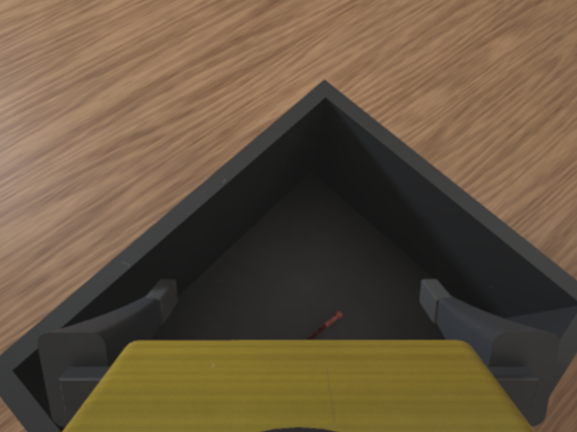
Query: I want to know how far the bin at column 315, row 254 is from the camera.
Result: 251 mm, roughly.
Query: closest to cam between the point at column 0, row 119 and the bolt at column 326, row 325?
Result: The closer one is the bolt at column 326, row 325.
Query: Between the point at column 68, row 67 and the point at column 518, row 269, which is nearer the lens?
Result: The point at column 518, row 269 is nearer.
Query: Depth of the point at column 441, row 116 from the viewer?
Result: About 295 mm.
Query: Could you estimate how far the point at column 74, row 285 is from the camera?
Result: Around 242 mm.
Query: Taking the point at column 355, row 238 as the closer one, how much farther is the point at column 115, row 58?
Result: The point at column 115, row 58 sits 47 mm further back.
